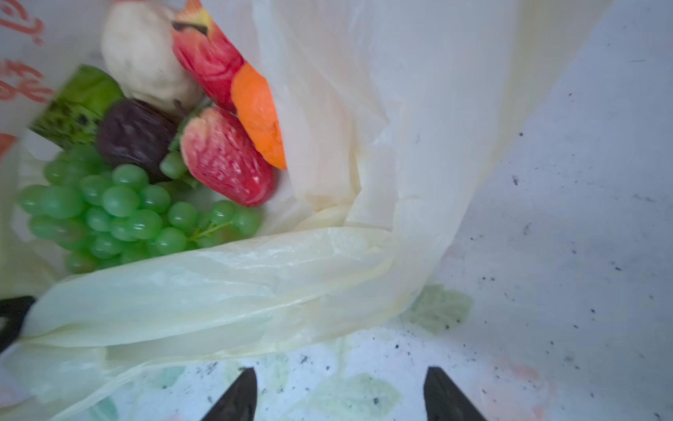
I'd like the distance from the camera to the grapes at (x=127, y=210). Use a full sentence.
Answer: The range from the camera to the grapes at (x=127, y=210) is 18 cm.
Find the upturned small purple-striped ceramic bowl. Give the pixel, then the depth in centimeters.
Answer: I'd need a view that shows the upturned small purple-striped ceramic bowl, and this one doesn't.
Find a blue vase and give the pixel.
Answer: I don't see the blue vase anywhere in the frame.
